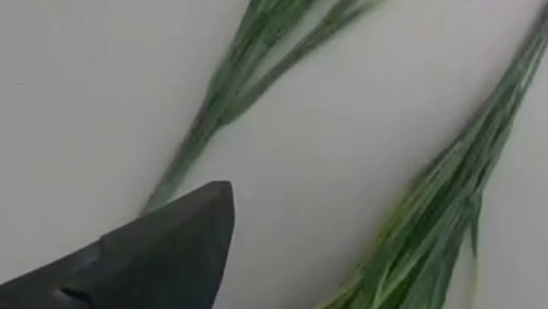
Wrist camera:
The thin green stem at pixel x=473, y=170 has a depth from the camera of 18.9 centimeters.
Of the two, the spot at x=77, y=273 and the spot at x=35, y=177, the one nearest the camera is the spot at x=77, y=273.
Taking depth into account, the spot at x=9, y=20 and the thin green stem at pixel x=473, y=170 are 20.6 centimeters apart.
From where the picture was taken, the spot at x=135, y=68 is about 21.9 centimeters away.
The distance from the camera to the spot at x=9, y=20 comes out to 22.6 centimeters.
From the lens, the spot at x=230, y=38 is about 21.2 centimeters away.
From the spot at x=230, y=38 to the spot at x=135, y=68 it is 4.3 centimeters.
